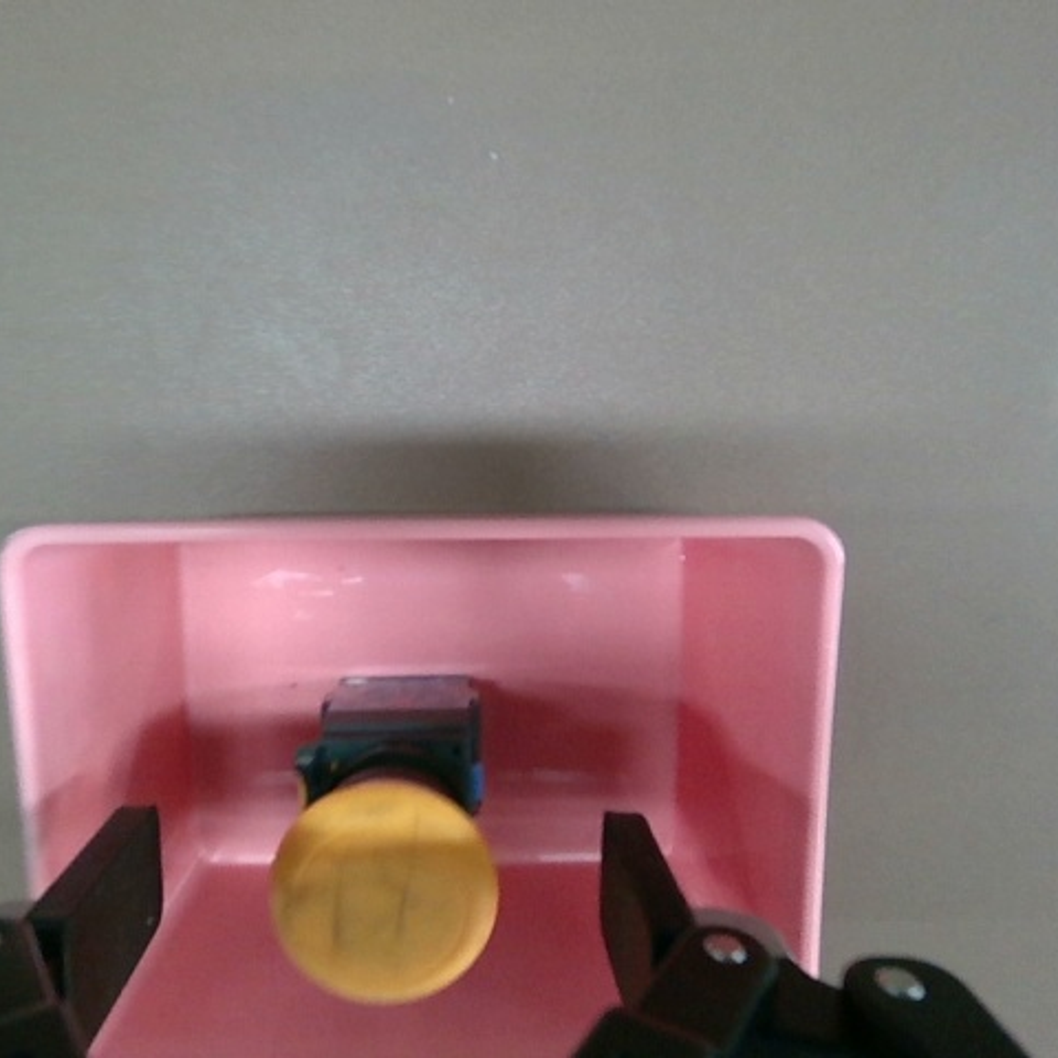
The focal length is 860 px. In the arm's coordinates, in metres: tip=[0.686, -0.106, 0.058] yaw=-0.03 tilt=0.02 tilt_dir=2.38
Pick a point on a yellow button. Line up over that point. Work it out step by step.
Yellow button: at (389, 893)
Spot straight below the gripper: (388, 842)
Offset right in the image ≈ 0.002 m
Offset up in the image ≈ 0.002 m
Image right, in the arm's axes = (cos(yaw), sin(yaw)) = (cos(-0.03), sin(-0.03)) = (1.000, -0.030)
Image up, in the arm's axes = (-sin(yaw), cos(yaw)) = (0.030, 1.000)
Move = offset right * image right + offset up * image up = 0.002 * (1.000, -0.030) + 0.002 * (0.030, 1.000) = (0.002, 0.002) m
Goal = tip + move = (0.686, -0.106) + (0.002, 0.002) = (0.688, -0.104) m
Distance to move = sqrt(0.002^2 + 0.002^2) = 0.003 m
Lined up before the move (within 0.02 m)? 0.003 < 0.02, so yes
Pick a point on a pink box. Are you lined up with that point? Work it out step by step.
Pink box: at (89, 664)
Spot straight below the gripper: (388, 842)
Offset right in the image ≈ -0.058 m
Offset up in the image ≈ 0.033 m
Image right, in the arm's axes = (cos(yaw), sin(yaw)) = (cos(-0.03), sin(-0.03)) = (1.000, -0.030)
Image up, in the arm's axes = (-sin(yaw), cos(yaw)) = (0.030, 1.000)
Move = offset right * image right + offset up * image up = -0.058 * (1.000, -0.030) + 0.033 * (0.030, 1.000) = (-0.057, 0.035) m
Goal = tip + move = (0.686, -0.106) + (-0.057, 0.035) = (0.629, -0.071) m
Distance to move = sqrt((-0.057)^2 + 0.035^2) = 0.067 m
Lined up (within 0.02 m)? 0.067 >= 0.02, so no
